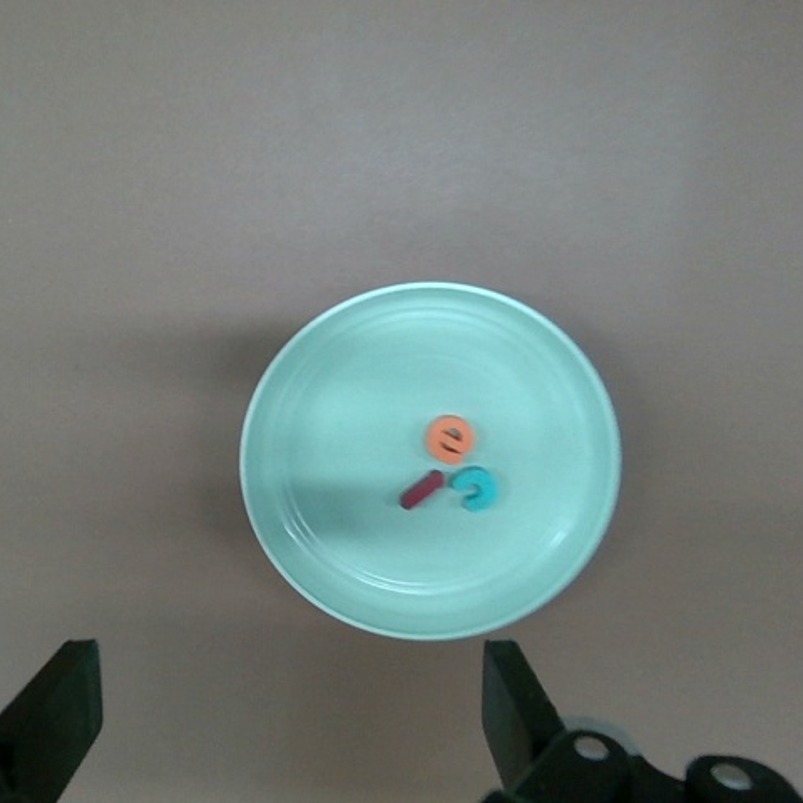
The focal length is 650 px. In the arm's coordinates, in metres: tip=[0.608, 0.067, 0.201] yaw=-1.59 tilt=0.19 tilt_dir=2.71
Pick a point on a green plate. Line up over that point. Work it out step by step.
Green plate: pixel (347, 435)
Going straight down, the gripper lands at: (343, 428)
Gap right in the image ≈ 0.002 m
Gap up in the image ≈ -0.005 m
Image right, in the arm's axes = (cos(yaw), sin(yaw)) = (cos(-1.59), sin(-1.59)) = (-0.019, -1.000)
Image up, in the arm's axes = (-sin(yaw), cos(yaw)) = (1.000, -0.019)
Move = gap right × image right + gap up × image up = 0.002 × (-0.019, -1.000) + (-0.005) × (1.000, -0.019) = (-0.005, -0.002) m
Goal = tip + move = (0.608, 0.067) + (-0.005, -0.002) = (0.603, 0.065) m
Length of the move = √((-0.005)² + (-0.002)²) = 0.005 m
Lined up before moving (within 0.02 m)? 0.005 < 0.02, so yes
